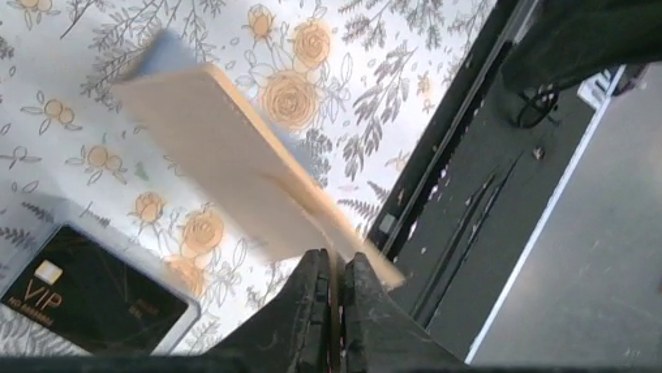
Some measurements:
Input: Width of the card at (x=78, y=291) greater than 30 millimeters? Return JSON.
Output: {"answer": true}
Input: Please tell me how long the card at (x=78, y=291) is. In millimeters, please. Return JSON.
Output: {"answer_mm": 83}
